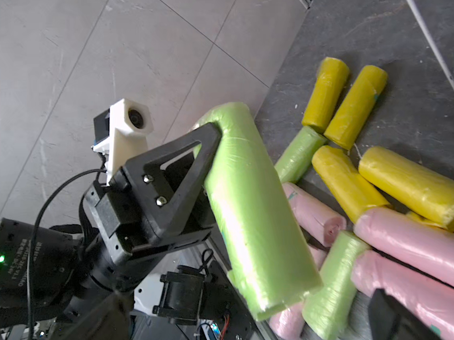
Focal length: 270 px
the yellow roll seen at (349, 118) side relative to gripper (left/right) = right
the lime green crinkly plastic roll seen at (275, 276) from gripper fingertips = 2.0 inches
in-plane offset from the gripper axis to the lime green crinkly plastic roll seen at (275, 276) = 0.4 inches right, then 1.2 inches down
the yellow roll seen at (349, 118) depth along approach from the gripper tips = 14.4 inches
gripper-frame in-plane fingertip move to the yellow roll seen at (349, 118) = 6.2 inches right, then 2.5 inches down
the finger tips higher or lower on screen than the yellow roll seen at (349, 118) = lower
